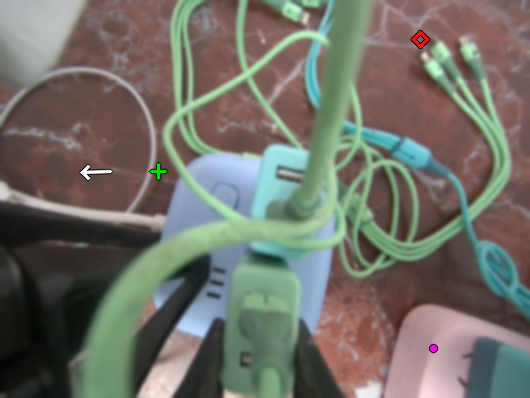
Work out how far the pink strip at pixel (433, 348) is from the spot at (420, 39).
22.0 centimetres
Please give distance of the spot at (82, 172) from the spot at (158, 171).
5.2 centimetres
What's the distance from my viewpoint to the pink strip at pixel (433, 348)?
13.3 centimetres
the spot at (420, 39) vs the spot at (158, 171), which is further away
The spot at (420, 39)
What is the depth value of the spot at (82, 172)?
15.3 centimetres
